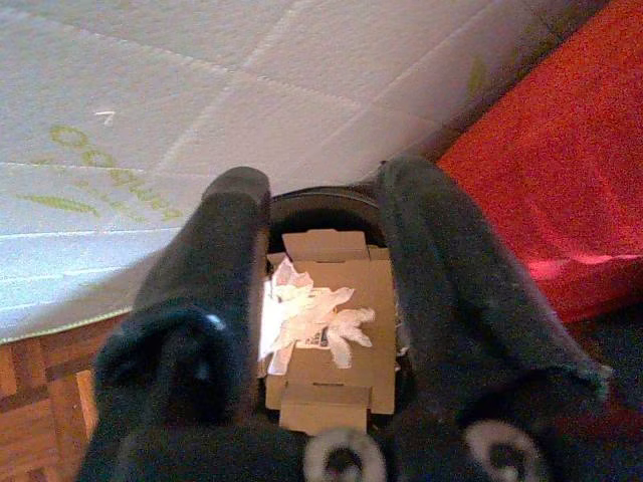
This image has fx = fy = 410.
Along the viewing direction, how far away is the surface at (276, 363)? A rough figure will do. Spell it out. fifty-five centimetres
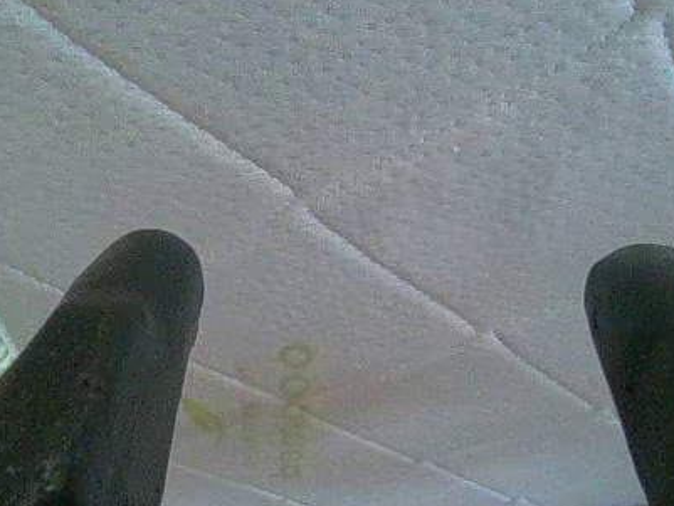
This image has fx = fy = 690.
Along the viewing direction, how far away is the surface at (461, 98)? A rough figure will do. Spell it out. sixteen centimetres
